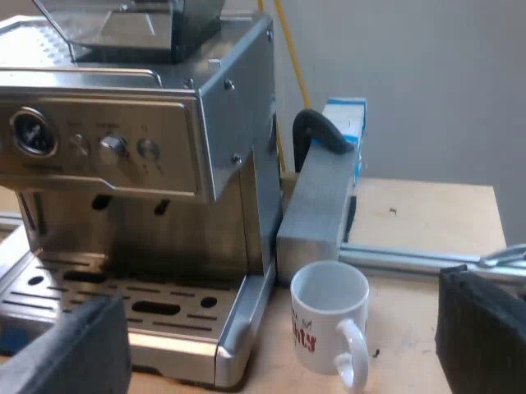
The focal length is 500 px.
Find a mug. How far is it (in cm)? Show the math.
Location: (329, 290)
Edges: (328, 373), (330, 261)
Size in the image = √((330 - 328)² + (373 - 261)²) = 112 px
True size ≈ 11.8 cm
Distance = focal length × true size / size in the image = 500 × 11.8 / 112 = 52.7 cm
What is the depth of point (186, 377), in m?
0.526
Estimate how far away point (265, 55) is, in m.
0.549
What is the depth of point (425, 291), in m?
0.642
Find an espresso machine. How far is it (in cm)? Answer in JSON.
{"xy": [140, 155], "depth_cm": 41.6}
